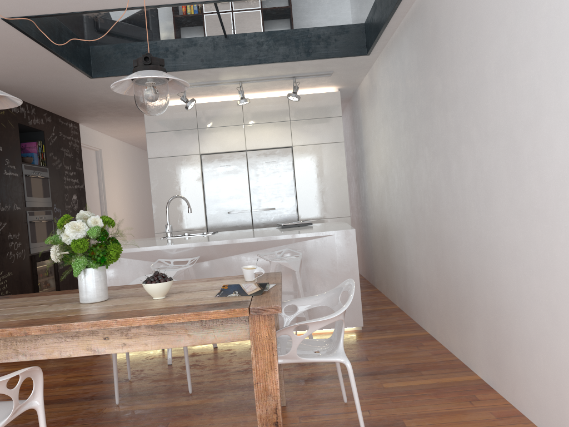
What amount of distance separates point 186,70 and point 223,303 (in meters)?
3.31

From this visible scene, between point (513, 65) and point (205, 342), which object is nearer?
point (205, 342)

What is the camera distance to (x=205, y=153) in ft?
19.7

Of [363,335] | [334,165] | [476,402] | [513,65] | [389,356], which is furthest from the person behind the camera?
[334,165]

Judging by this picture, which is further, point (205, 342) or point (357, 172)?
point (357, 172)

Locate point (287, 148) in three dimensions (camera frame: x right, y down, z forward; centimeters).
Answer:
(4, -80, 601)

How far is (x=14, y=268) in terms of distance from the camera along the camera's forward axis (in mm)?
4951

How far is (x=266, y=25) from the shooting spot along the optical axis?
4.62 m

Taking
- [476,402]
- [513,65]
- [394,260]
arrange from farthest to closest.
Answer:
[394,260], [476,402], [513,65]

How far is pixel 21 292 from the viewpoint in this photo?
5040mm

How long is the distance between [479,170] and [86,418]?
2.61 m

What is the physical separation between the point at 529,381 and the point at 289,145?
417cm

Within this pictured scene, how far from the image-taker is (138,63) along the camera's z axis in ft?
7.71

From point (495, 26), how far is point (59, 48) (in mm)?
3358

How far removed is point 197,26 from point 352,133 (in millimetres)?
3091

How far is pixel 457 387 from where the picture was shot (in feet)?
9.20

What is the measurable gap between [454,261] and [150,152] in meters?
4.04

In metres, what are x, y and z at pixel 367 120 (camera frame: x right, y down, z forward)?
(0.97, -1.09, 5.78)

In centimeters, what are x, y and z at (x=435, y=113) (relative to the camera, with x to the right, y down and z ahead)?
(102, -67, 333)

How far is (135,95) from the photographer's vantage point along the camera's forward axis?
2340 mm

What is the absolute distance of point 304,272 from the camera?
4.13 metres

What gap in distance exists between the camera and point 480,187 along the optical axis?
2684mm

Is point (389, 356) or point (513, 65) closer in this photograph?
point (513, 65)
